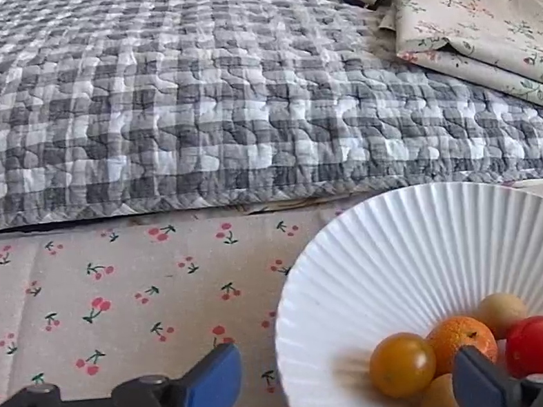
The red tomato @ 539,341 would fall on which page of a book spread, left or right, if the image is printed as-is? right
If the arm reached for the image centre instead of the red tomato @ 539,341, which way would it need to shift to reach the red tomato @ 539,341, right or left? right
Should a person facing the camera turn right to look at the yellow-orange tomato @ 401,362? no
